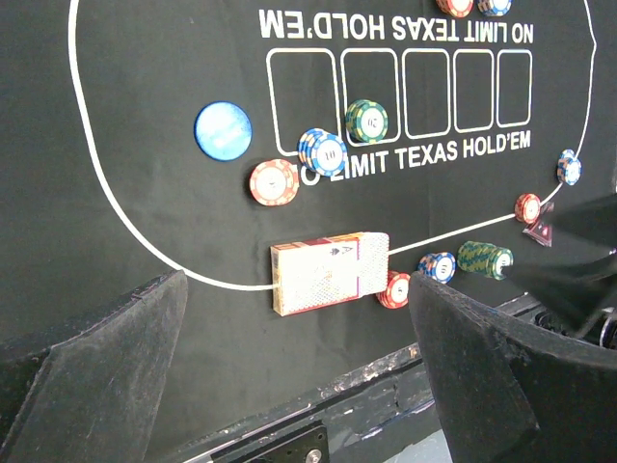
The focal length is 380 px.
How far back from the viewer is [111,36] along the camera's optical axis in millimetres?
274

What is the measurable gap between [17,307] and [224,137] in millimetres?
203

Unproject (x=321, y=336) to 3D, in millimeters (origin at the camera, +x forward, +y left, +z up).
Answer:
(412, -22, -111)

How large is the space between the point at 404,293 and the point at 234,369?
205mm

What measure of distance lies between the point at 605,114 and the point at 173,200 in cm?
69.0

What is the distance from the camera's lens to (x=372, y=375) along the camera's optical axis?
18.47 inches

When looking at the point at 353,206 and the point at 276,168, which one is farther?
the point at 353,206

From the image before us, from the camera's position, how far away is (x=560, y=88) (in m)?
0.54

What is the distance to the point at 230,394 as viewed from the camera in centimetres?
37.2

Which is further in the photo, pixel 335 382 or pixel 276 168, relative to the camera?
pixel 335 382

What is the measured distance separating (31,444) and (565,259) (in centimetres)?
74.6

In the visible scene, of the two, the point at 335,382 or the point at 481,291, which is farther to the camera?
the point at 481,291

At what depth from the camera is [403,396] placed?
19.62 inches

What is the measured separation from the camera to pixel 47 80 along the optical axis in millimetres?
261

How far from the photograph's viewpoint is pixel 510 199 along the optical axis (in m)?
0.53

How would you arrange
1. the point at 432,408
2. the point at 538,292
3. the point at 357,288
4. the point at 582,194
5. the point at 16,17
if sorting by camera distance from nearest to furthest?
1. the point at 16,17
2. the point at 538,292
3. the point at 357,288
4. the point at 432,408
5. the point at 582,194

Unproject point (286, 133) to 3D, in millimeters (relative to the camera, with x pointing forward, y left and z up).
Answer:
(353, 14, 94)

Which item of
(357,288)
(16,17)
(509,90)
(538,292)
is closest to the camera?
(16,17)

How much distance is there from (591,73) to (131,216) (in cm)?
67.8

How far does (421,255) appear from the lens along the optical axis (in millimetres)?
464

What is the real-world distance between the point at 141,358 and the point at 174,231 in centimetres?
23.4

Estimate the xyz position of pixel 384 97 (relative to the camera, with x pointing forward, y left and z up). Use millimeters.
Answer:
(397, -87, 144)

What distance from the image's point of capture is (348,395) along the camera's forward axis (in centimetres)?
45.4
